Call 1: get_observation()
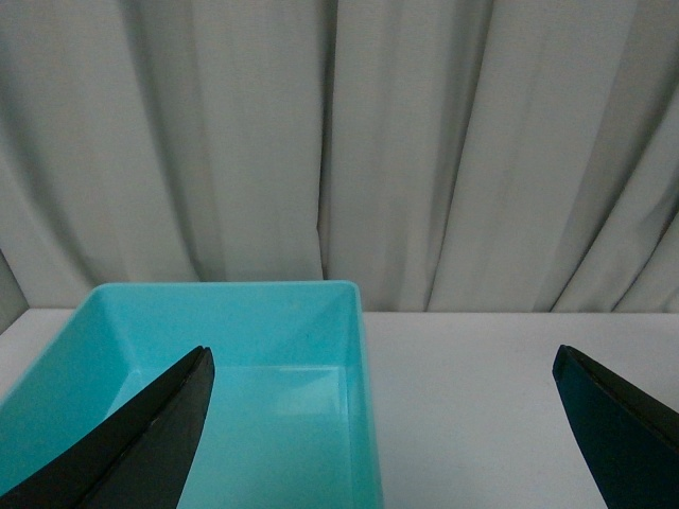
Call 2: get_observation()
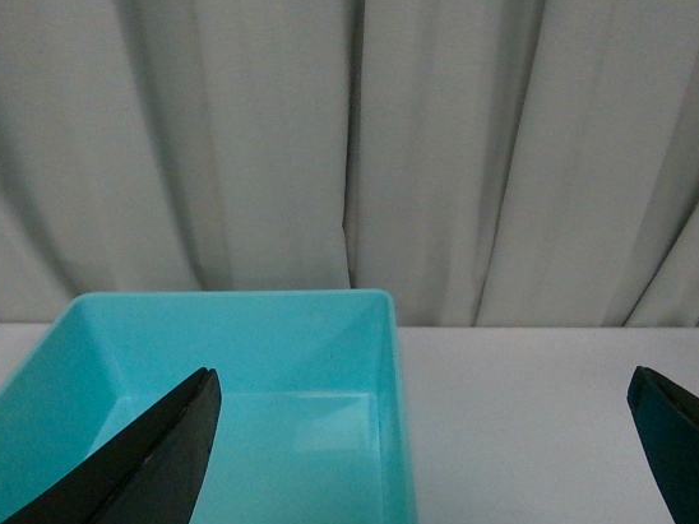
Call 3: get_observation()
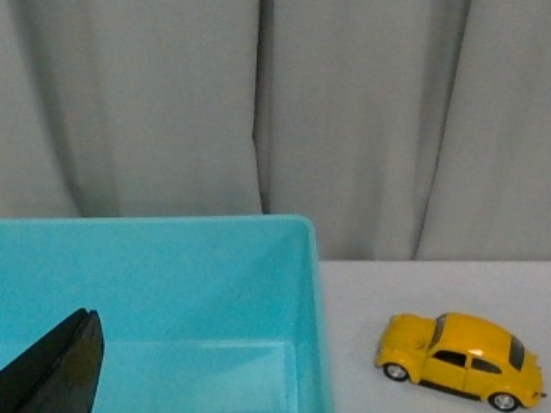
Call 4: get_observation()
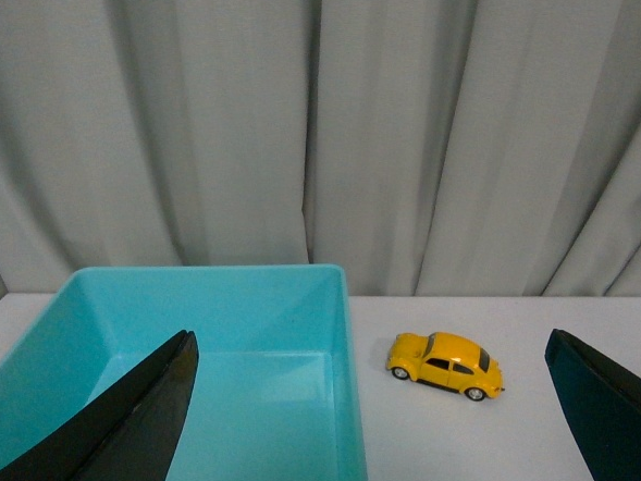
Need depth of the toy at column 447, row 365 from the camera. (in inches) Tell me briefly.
It's 15.3 inches away.
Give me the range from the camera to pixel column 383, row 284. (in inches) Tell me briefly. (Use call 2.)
Pixel column 383, row 284 sits about 19.3 inches away.
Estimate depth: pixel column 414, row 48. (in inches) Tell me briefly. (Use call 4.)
Approximately 14.1 inches.
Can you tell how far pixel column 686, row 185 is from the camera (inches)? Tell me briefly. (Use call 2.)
Roughly 16.8 inches.
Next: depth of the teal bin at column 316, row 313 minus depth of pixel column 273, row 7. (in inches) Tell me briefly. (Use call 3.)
-2.8 inches, approximately.
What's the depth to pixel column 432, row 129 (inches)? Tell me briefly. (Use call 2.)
Roughly 15.5 inches.
